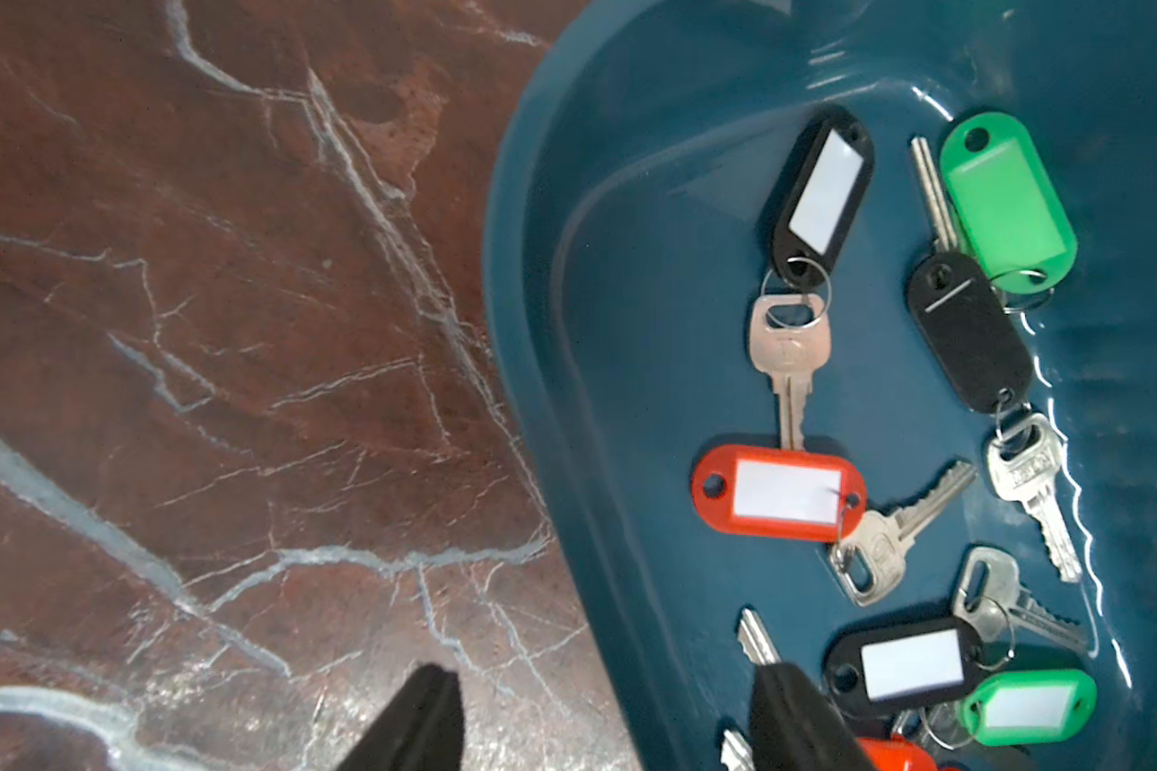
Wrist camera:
**Question:** Is it untrue that the red-tagged key located at (x=761, y=494) is not right of the green-tagged key located at (x=1012, y=216)?
**Answer:** no

**Question:** Suppose a light puff of air blows the red-tagged key located at (x=761, y=494) slightly toward the camera's right. Do the red-tagged key located at (x=761, y=494) and the green-tagged key located at (x=1012, y=216) end up closer together or further apart?
**Answer:** closer together

